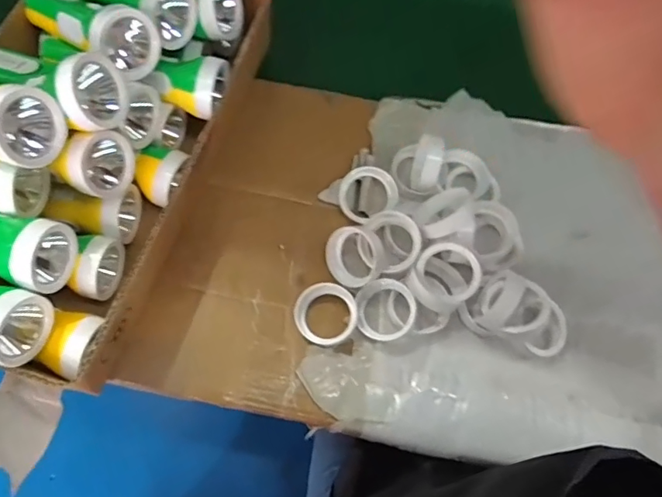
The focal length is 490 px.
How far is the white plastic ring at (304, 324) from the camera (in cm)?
43.2
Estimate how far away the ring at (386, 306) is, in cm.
43.2
